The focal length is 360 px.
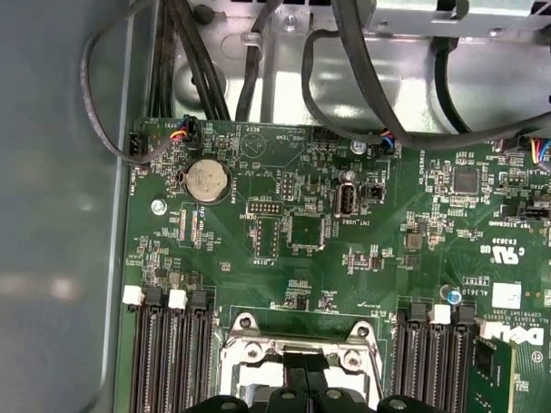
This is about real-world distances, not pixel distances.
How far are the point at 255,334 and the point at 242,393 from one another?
2.8cm

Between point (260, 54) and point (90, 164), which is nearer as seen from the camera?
point (90, 164)

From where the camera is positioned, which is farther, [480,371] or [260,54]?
[260,54]

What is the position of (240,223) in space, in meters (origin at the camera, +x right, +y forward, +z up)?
(-0.017, 0.174, -0.008)

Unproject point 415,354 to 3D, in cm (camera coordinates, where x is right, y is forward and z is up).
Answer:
(6.5, 16.5, -6.9)

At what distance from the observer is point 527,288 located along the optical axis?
0.546ft

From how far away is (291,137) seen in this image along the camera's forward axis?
0.574 ft

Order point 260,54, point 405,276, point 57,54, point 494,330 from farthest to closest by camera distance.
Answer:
1. point 260,54
2. point 405,276
3. point 494,330
4. point 57,54

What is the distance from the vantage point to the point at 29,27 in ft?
0.367

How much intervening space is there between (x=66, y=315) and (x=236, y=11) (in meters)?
0.166

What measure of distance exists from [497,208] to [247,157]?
12.2cm

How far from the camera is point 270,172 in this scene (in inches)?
6.87

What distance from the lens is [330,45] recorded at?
0.623 feet

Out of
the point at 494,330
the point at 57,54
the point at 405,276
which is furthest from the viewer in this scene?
the point at 405,276

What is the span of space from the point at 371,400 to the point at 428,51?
0.175 m

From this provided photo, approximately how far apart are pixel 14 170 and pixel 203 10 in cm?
13.0

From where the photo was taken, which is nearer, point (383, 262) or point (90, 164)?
point (90, 164)

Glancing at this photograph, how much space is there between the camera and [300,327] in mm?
171

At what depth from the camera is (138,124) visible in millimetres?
179

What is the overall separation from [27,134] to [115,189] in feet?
0.195

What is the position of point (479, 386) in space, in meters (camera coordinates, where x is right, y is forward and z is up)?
(0.089, 0.152, -0.078)

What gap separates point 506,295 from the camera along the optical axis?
0.167 meters

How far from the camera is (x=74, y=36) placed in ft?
0.440
